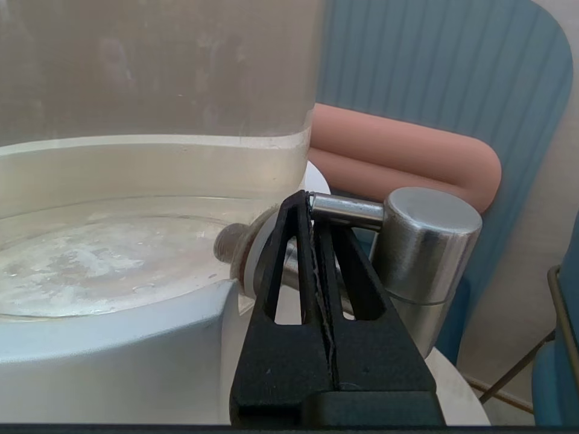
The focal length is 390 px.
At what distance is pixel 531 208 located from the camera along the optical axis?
3.116 feet

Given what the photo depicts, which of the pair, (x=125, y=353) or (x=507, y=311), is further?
(x=507, y=311)

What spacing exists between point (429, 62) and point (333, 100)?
25.1 centimetres

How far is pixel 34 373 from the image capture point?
0.099 metres

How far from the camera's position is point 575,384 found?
0.681 meters

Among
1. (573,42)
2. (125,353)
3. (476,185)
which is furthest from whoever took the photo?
(476,185)

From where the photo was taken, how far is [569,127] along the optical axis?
0.836m

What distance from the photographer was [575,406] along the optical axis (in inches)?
27.25

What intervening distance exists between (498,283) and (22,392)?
1.166 meters

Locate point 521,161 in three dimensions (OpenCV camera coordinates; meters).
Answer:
(0.518, -0.125, 0.902)

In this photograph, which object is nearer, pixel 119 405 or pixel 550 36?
pixel 119 405

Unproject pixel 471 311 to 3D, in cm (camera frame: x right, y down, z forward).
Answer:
(51.7, 26.9, 114.0)

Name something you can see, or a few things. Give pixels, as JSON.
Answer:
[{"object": "thin steel rod", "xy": [348, 211]}]

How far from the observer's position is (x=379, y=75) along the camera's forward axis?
95.9 centimetres

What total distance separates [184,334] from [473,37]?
0.925 meters

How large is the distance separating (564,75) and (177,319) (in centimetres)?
94.0

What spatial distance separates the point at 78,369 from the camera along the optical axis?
102 mm

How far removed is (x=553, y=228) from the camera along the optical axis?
95.3 centimetres
